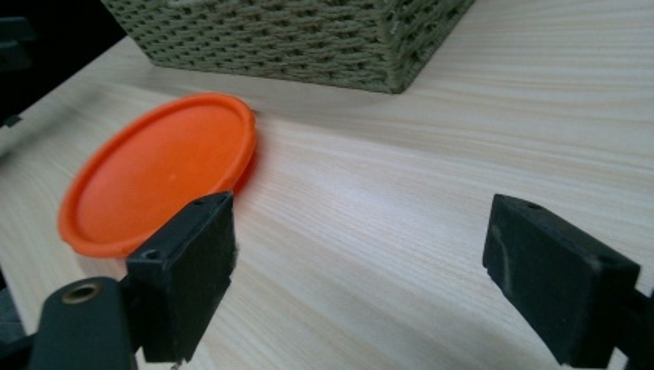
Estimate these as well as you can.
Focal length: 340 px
depth at pixel (204,108) = 10.9 in
depth at pixel (96,154) = 10.3 in
depth at pixel (202,179) = 9.2 in
